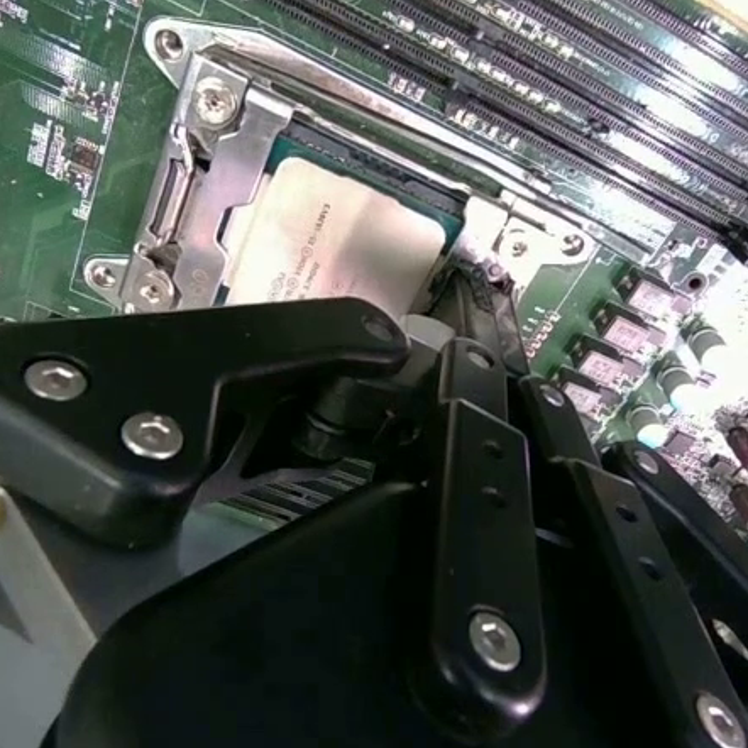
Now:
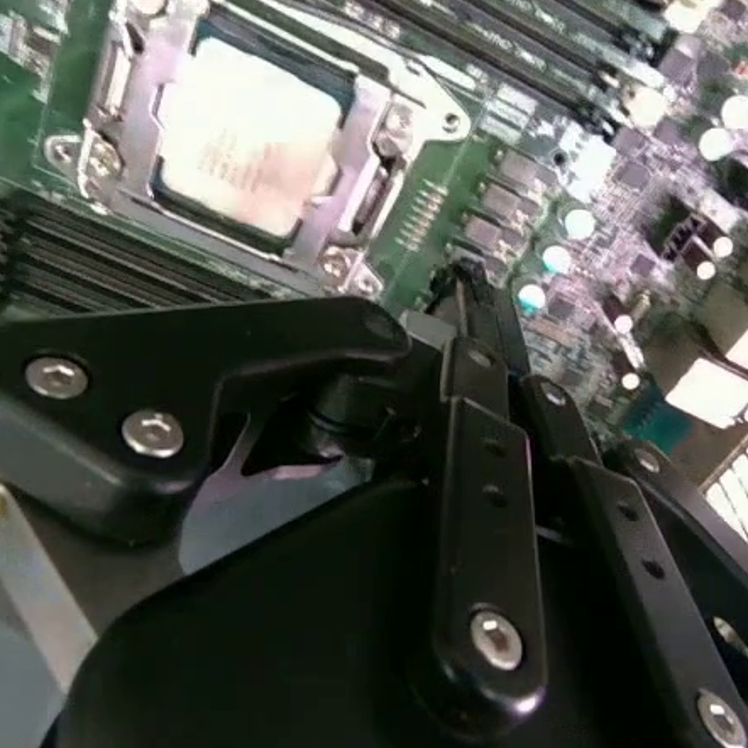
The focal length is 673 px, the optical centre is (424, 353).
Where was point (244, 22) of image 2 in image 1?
[333, 135]
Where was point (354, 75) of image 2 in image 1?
[464, 195]
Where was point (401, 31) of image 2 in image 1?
[521, 143]
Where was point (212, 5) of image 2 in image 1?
[295, 116]
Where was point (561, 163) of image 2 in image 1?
[696, 288]
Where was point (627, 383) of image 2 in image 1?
out of view
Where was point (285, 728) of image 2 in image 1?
on the gripper
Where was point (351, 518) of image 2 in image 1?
on the gripper
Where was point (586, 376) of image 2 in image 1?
hidden
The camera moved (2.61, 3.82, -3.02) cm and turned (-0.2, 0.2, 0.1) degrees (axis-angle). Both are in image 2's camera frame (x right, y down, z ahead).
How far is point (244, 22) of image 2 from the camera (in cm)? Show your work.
Match in image 1: (333, 135)
Lens distortion: small
Corrected for the turn = (333, 135) rotated by (0.2, -0.2, -0.1) degrees = (330, 132)
Shift in y = 132 − 22 = 110 px
Pixels from centre = 132 − 353 = -221 px
Depth = (focal length × move down − pixels from centre × move ahead) / shift = (673 × 3.82 − (-221) × (-3.02)) / 110 = (2570.86 − 667.42) / 110 = 1903.44 / 110 = 17.3 cm
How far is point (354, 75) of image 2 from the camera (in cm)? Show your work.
Match in image 1: (464, 195)
Lens distortion: small
Corrected for the turn = (464, 195) rotated by (0.2, -0.2, -0.1) degrees = (461, 192)
Shift in y = 192 − 75 = 117 px
Pixels from centre = 192 − 353 = -161 px
Depth = (focal length × move down − pixels from centre × move ahead) / shift = (673 × 3.82 − (-161) × (-3.02)) / 117 = (2570.86 − 486.22) / 117 = 2084.64 / 117 = 17.8 cm
